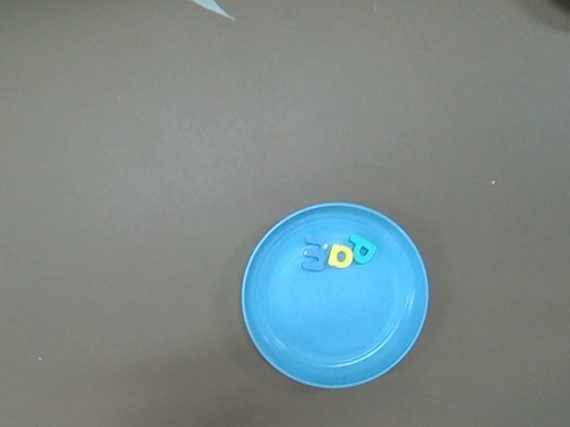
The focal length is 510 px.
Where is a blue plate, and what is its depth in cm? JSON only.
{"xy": [335, 280], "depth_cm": 55.5}
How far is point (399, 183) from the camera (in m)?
0.549
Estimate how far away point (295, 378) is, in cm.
54.7
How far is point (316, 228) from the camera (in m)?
0.548
